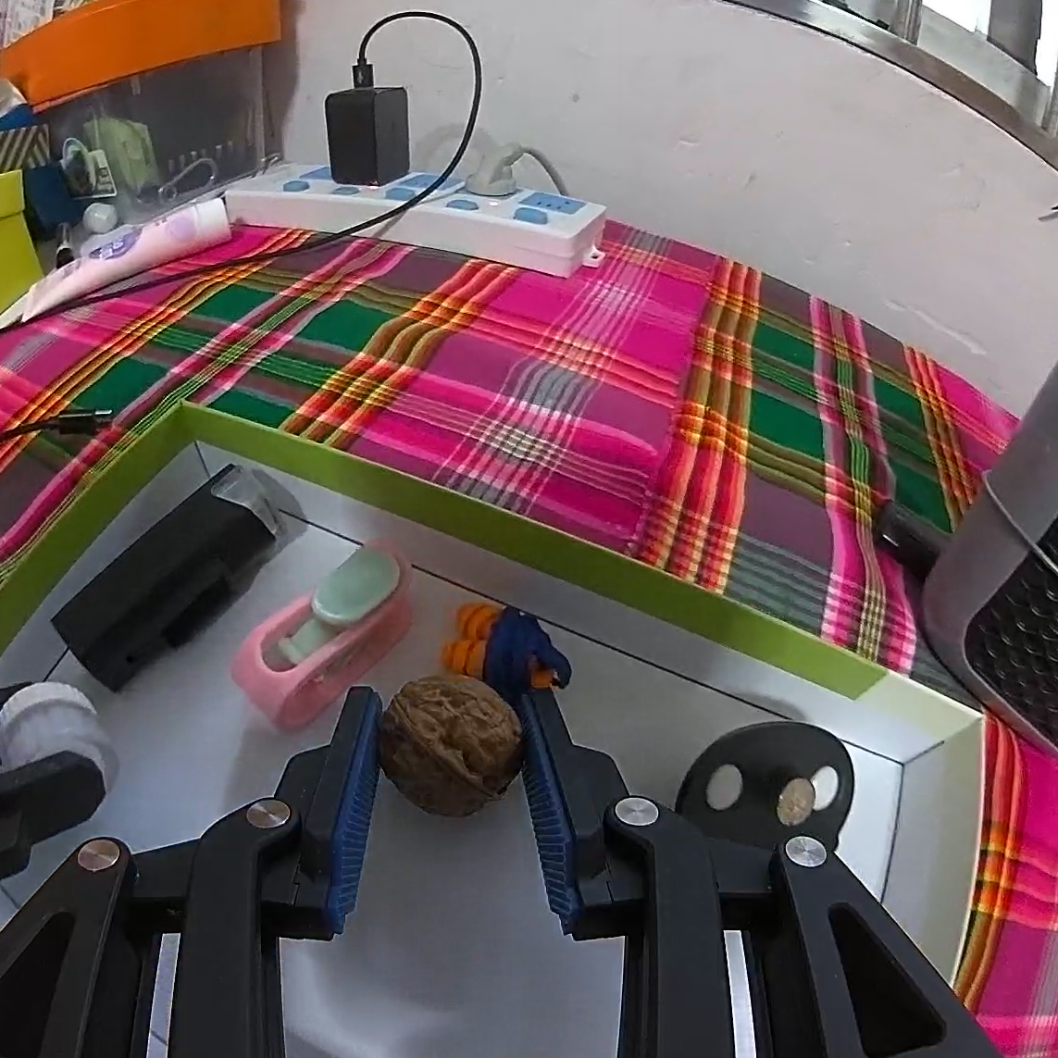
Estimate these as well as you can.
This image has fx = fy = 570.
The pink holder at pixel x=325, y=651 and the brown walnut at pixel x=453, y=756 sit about four centimetres from each other.
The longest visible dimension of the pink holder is five centimetres.
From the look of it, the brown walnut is ten centimetres from the camera.
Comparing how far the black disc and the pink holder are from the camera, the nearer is the black disc.
